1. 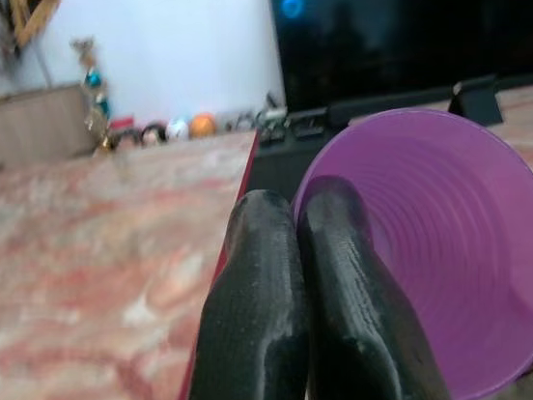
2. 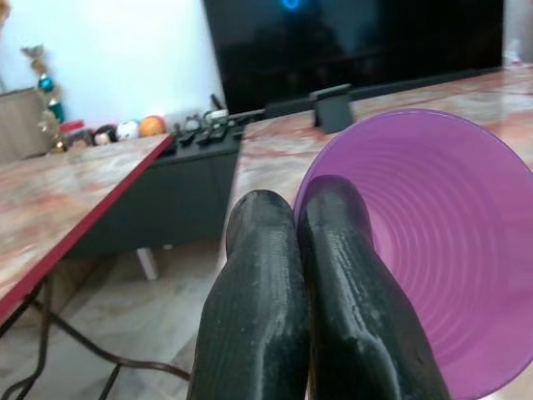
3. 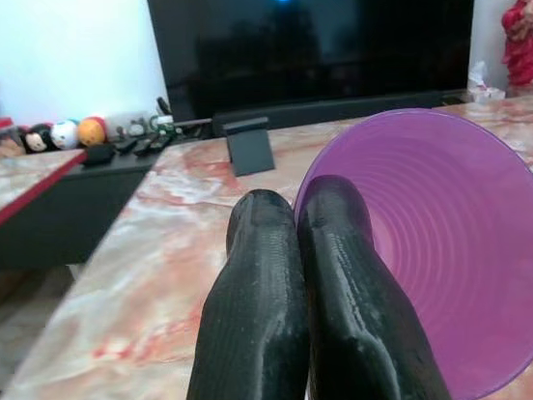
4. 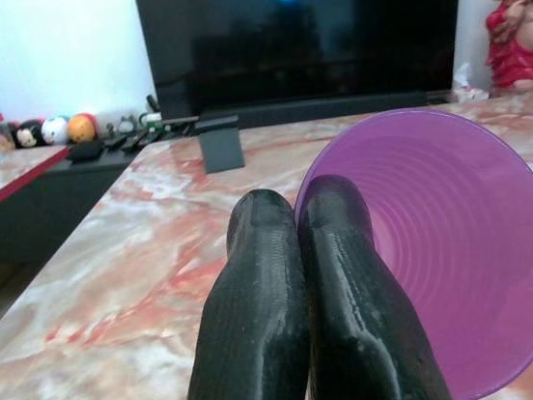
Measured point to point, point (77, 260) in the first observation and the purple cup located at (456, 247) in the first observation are 0.466 meters apart.
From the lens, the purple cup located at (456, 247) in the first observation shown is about 0.132 meters away.
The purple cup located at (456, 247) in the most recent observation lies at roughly 0.135 meters from the camera.
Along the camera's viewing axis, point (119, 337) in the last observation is 0.317 meters out.
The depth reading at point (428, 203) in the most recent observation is 0.139 meters.
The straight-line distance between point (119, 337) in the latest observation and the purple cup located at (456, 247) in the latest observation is 0.276 meters.
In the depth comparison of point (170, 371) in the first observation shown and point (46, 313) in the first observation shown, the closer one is point (170, 371) in the first observation shown.
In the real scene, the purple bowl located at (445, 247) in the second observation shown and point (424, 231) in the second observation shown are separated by 0.009 meters, point to point.
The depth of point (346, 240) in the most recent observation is 0.075 meters.
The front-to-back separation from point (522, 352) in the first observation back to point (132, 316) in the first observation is 0.266 meters.
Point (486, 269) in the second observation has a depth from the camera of 0.123 meters.
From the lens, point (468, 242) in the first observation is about 0.127 meters away.
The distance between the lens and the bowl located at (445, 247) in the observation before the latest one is 0.137 meters.
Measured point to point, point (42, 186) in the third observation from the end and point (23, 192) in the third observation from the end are 0.038 meters apart.
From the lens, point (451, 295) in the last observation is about 0.131 meters away.
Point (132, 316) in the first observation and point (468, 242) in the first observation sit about 0.315 meters from each other.
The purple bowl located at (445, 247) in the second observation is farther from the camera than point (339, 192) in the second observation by 0.041 meters.
